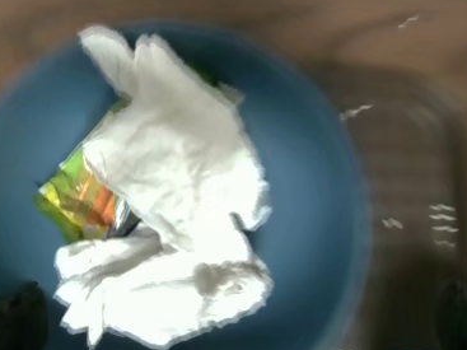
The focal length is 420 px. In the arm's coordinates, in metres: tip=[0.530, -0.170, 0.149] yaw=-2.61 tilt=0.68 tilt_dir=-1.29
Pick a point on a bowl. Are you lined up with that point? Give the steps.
Bowl: at (270, 348)
Spot straight below the gripper: (192, 269)
Error right in the picture: about 0.044 m
Error up in the picture: about -0.042 m
Picture right, in the arm's axes = (cos(yaw), sin(yaw)) = (cos(-2.61), sin(-2.61)) = (-0.862, -0.507)
Picture up, in the arm's axes = (-sin(yaw), cos(yaw)) = (0.507, -0.862)
Move = error right * picture right + error up * picture up = 0.044 * (-0.862, -0.507) + (-0.042) * (0.507, -0.862) = (-0.059, 0.014) m
Goal = tip + move = (0.530, -0.170) + (-0.059, 0.014) = (0.471, -0.156) m
Distance to move = sqrt((-0.059)^2 + 0.014^2) = 0.061 m
Lined up (within 0.02 m)? 0.061 >= 0.02, so no
